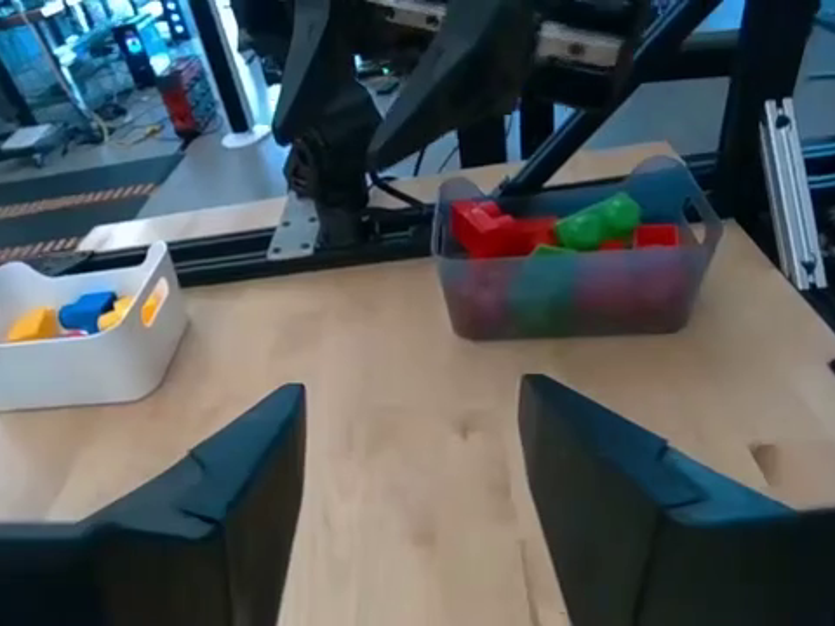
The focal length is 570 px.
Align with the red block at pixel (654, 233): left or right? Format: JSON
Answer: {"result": "right"}
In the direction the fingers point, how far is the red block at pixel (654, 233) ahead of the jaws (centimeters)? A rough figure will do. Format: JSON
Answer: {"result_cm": 34}
